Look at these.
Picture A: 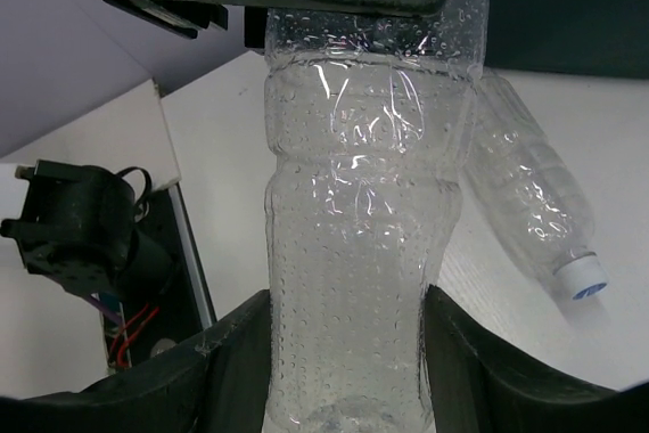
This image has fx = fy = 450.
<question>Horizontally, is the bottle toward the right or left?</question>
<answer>Right</answer>
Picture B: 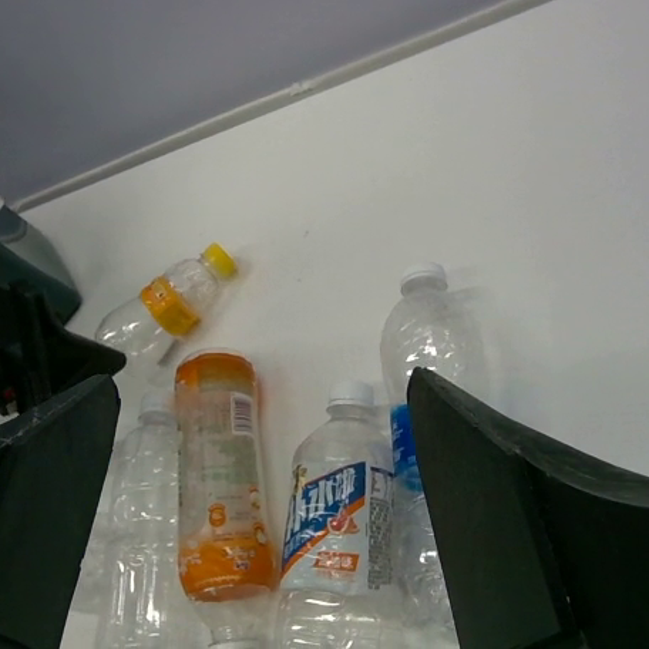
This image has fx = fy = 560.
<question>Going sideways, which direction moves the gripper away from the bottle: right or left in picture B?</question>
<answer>Right</answer>
